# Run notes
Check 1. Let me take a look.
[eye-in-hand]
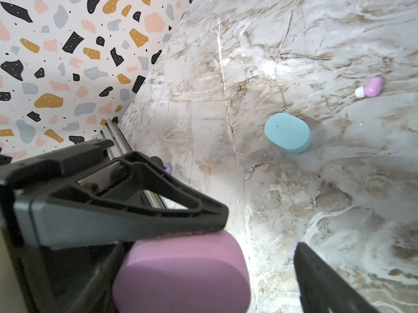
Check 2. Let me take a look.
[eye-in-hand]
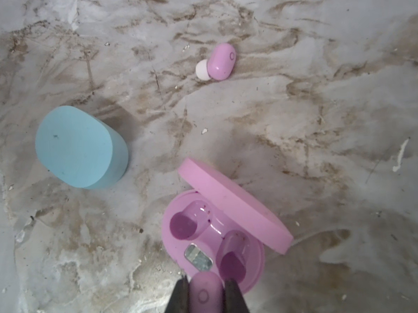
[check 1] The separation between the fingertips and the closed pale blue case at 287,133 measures 8 in.
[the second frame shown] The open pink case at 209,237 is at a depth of 5 in.
